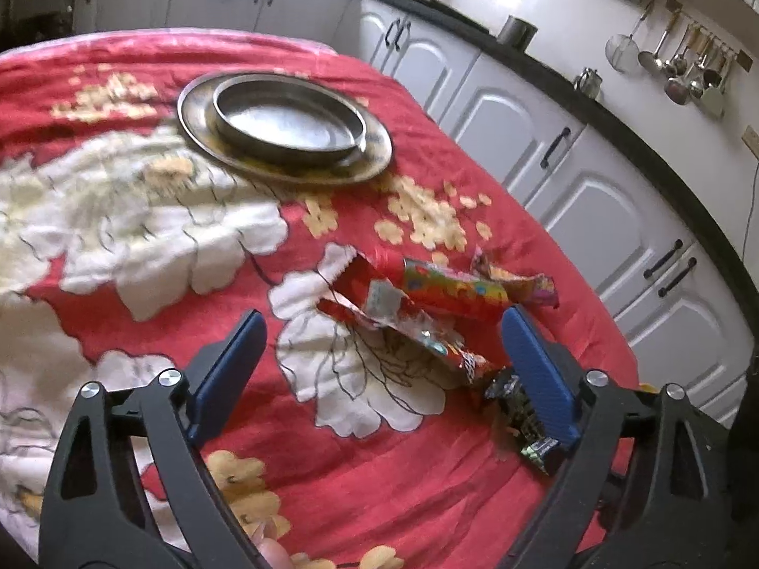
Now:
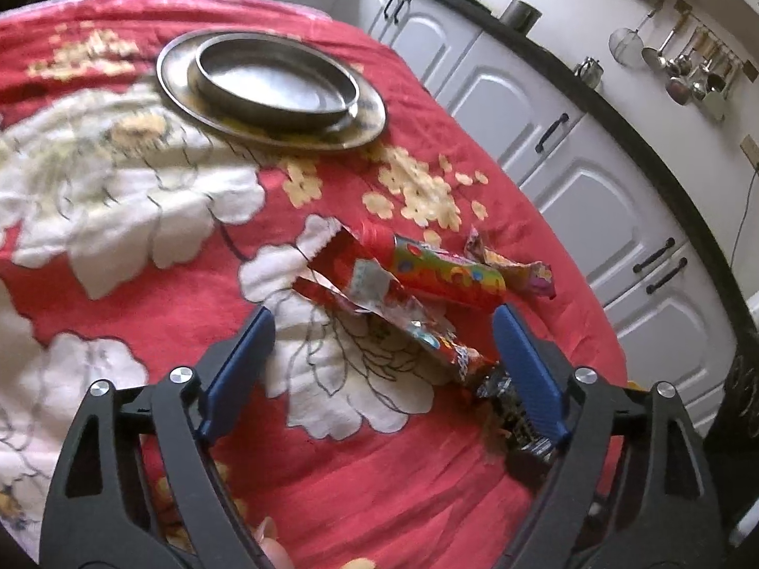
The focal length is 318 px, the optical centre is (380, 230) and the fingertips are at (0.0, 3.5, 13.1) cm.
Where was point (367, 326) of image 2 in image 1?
[383, 339]
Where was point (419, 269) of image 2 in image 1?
[427, 286]
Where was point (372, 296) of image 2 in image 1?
[386, 312]
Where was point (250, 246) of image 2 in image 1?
[277, 273]
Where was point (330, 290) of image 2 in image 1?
[349, 308]
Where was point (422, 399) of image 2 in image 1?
[435, 401]
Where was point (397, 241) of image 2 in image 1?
[406, 263]
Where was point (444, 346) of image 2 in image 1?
[452, 352]
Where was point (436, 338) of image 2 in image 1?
[444, 346]
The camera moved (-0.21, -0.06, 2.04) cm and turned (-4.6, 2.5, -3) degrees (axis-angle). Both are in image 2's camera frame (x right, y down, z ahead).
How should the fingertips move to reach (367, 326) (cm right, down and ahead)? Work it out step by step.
Same point in image 1: (383, 339)
Lens distortion: too large to triangulate
Estimated depth ≈ 14.0 cm
Right of the camera ≈ -0.6 cm
Down from the camera ≈ 4.4 cm
From the fingertips = (right, down, depth) - fingertips = (-0.6, 4.4, 14.0) - (0.0, 3.5, 13.1) = (-0.6, 0.9, 0.9) cm
Between the fingers? maybe
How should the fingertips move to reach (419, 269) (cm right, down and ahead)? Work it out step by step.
Same point in image 1: (427, 286)
Lens distortion: small
Corrected for the turn = (427, 286) rotated by (4.6, -2.5, 3) degrees = (410, 262)
Shift in x = 410 - 419 = -9 px, too small to triangulate
Estimated depth ≈ 14.7 cm
Right of the camera = (x - centre x) × depth / focal length = (419 - 380) × 14.7 / 318 = 1.8 cm
Down from the camera = (y - centre y) × depth / focal length = (269 - 230) × 14.7 / 318 = 1.8 cm
From the fingertips = (right, down, depth) - fingertips = (1.8, 1.8, 14.7) - (0.0, 3.5, 13.1) = (1.8, -1.7, 1.6) cm
Between the fingers? no
